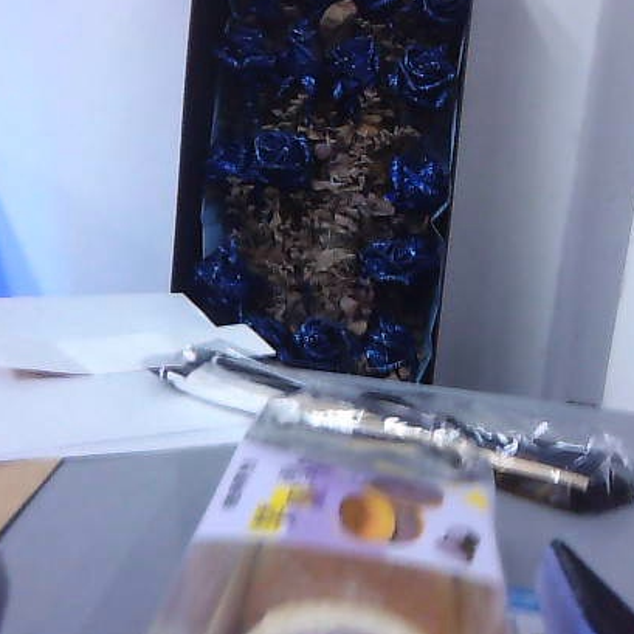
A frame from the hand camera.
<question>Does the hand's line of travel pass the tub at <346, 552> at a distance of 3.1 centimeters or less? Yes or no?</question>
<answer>no</answer>
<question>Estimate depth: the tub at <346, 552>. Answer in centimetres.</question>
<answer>14.3 centimeters</answer>
